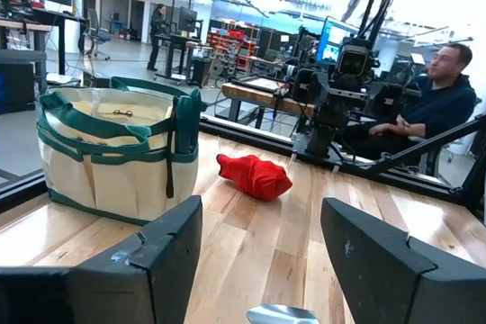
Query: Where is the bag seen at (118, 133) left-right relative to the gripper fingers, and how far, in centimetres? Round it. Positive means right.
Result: -14
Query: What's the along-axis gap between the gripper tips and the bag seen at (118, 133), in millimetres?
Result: 202
